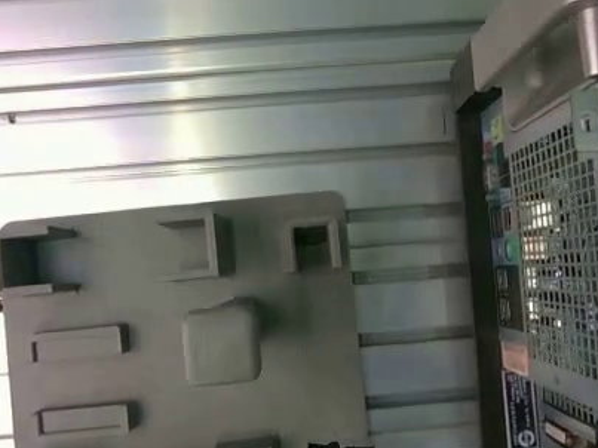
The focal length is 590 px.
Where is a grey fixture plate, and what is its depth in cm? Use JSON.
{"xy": [278, 327], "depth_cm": 36.6}
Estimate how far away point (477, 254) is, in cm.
35.9
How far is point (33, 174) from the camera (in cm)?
37.5
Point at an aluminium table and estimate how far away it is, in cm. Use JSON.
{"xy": [205, 61], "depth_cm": 37.9}
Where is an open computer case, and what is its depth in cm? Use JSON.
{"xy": [576, 269], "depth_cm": 25.7}
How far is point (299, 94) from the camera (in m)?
0.38
